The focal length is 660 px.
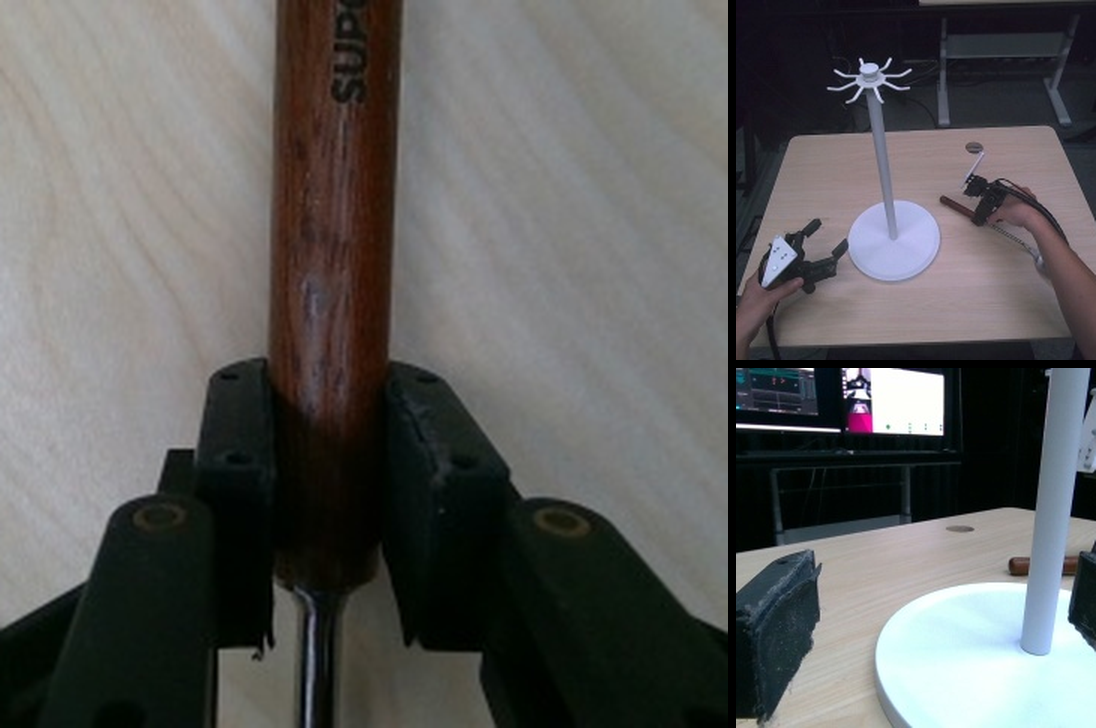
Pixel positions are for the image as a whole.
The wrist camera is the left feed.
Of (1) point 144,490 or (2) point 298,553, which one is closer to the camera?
(2) point 298,553

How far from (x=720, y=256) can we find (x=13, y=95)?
0.401ft

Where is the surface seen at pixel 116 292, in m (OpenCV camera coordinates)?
(-0.042, -0.012, 0.107)

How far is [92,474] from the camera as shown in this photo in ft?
0.358

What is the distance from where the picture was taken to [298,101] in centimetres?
7.8

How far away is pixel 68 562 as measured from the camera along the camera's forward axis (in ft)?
0.360

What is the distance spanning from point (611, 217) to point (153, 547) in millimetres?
94

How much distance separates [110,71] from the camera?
0.104 metres

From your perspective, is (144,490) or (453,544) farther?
(144,490)

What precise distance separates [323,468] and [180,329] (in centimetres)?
4.3

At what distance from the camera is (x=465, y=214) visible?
115 millimetres

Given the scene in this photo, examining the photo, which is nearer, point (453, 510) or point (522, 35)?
point (453, 510)

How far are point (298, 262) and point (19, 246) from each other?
5.7cm

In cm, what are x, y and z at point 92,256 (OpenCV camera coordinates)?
(-4.6, -1.8, 10.6)

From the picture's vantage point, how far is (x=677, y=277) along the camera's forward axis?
12.1 centimetres

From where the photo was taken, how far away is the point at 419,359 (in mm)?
116

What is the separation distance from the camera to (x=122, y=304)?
0.108m
